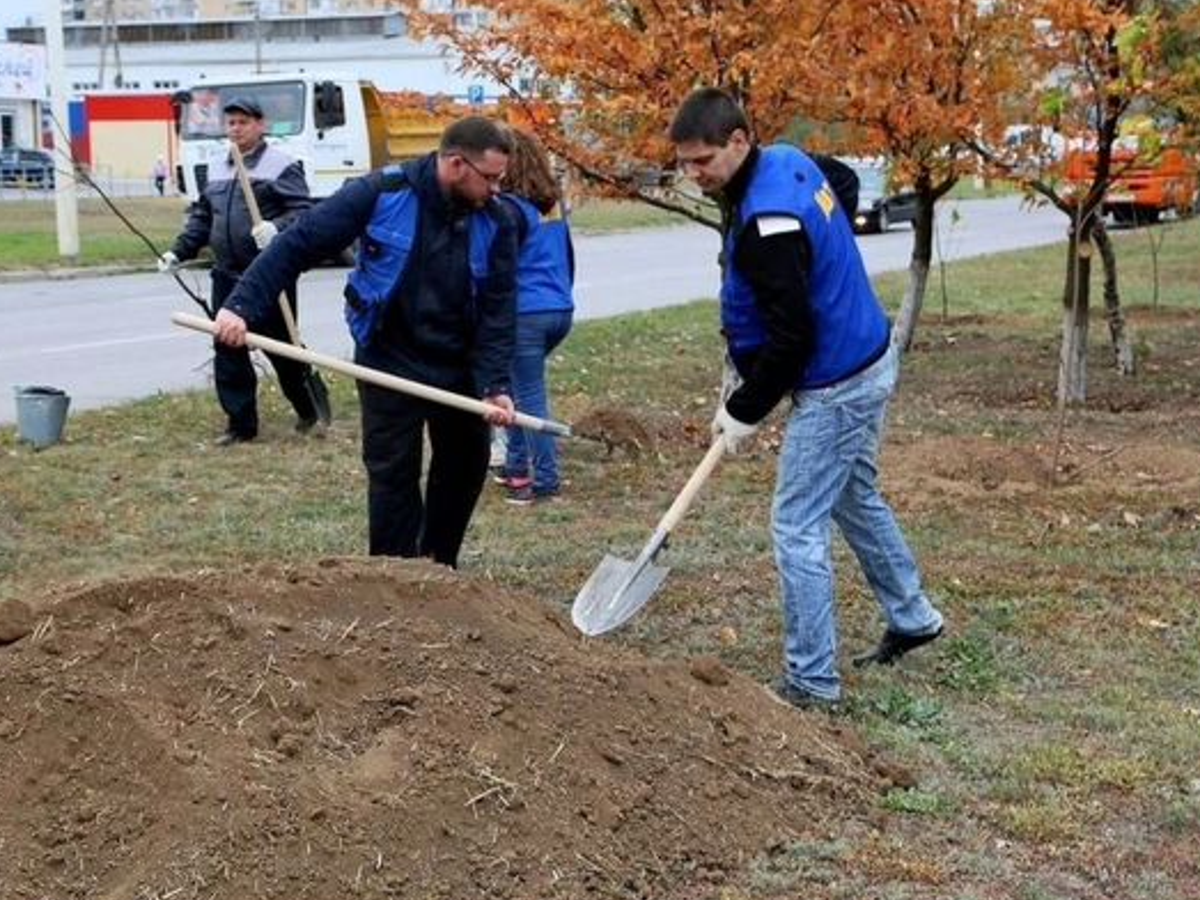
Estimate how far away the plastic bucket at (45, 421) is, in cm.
933.6
